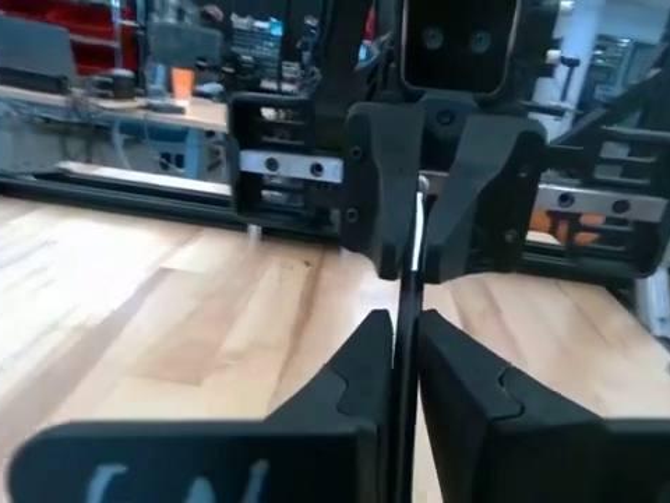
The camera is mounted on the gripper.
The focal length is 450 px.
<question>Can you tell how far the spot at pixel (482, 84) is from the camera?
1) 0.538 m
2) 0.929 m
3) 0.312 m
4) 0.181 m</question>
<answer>4</answer>
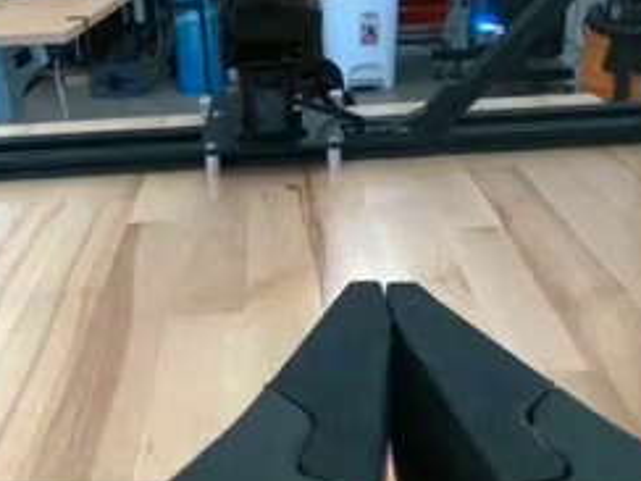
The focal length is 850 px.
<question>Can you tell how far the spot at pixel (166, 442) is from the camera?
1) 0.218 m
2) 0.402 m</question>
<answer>2</answer>
